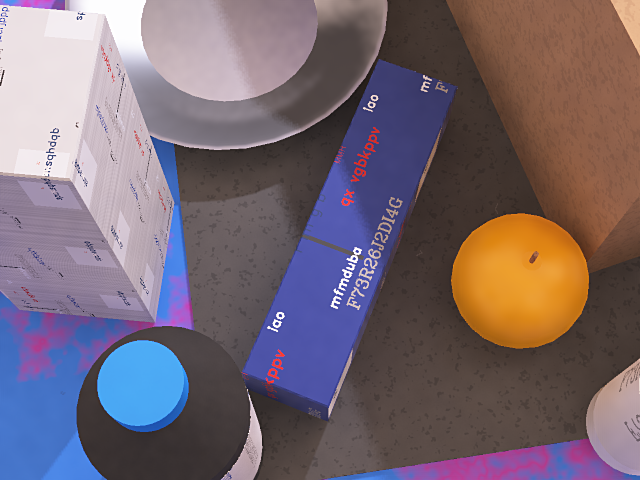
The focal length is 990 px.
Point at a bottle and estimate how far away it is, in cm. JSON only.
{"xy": [168, 410], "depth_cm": 34.0}
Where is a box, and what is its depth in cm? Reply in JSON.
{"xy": [76, 172], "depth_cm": 35.2}
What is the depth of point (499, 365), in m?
0.51
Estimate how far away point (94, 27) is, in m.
0.37
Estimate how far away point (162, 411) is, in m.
0.34
